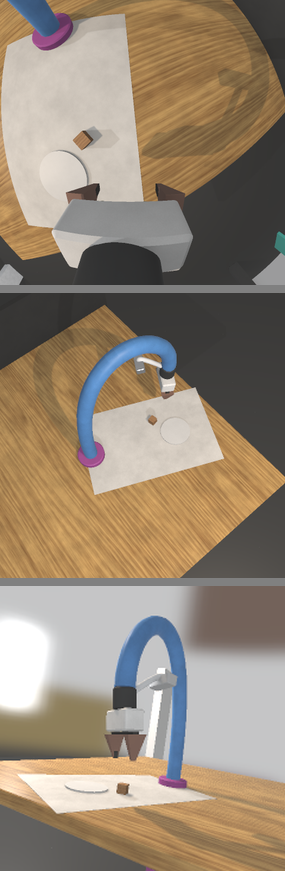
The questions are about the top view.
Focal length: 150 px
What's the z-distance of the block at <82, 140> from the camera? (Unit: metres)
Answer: About 0.221 metres
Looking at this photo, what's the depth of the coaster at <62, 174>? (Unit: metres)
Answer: About 0.240 metres
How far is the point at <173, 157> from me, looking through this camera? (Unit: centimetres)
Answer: About 26.7 centimetres
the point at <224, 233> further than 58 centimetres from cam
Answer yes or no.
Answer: Yes
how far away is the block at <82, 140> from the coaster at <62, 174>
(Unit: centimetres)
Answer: About 8.4 centimetres
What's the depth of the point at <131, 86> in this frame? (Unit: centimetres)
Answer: About 24.3 centimetres
